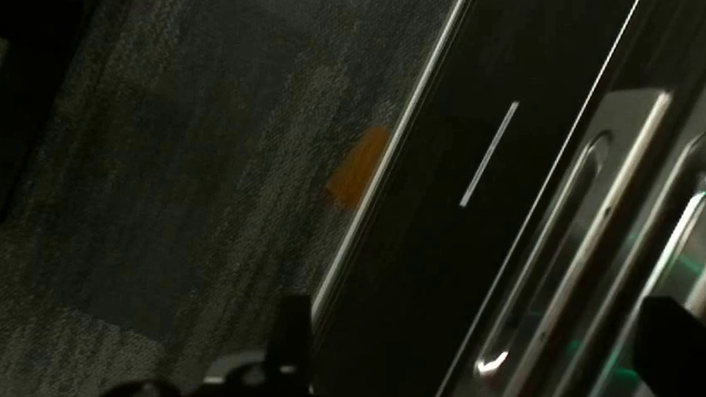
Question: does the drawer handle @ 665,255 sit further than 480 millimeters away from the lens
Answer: No

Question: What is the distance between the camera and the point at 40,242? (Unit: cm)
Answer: Around 89.6 centimeters

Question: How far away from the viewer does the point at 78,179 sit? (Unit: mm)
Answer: Around 893 millimeters

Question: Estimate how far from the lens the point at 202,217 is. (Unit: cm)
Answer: Around 93.3 centimeters

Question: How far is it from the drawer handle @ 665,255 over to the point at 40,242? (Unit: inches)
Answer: Around 34.6 inches

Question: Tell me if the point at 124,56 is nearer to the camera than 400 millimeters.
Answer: No

